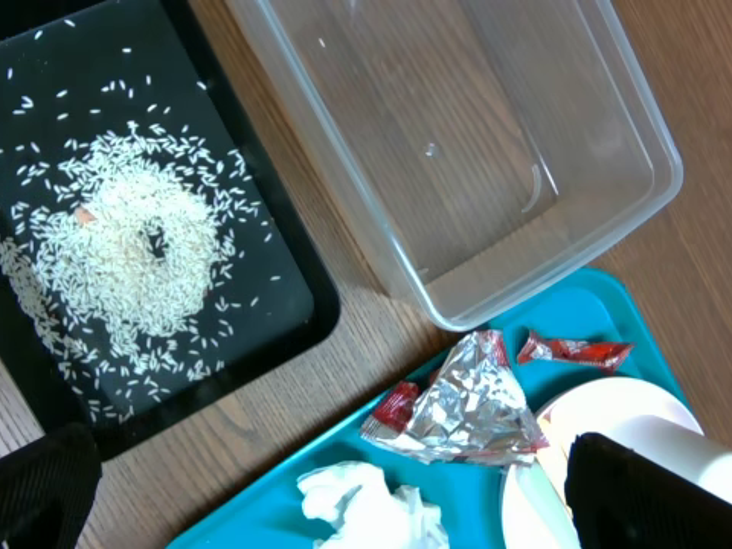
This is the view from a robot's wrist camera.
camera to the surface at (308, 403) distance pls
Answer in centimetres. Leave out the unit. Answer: 34.5
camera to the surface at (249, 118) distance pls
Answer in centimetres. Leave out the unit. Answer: 33.6
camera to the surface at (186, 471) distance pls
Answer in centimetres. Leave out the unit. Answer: 32.2
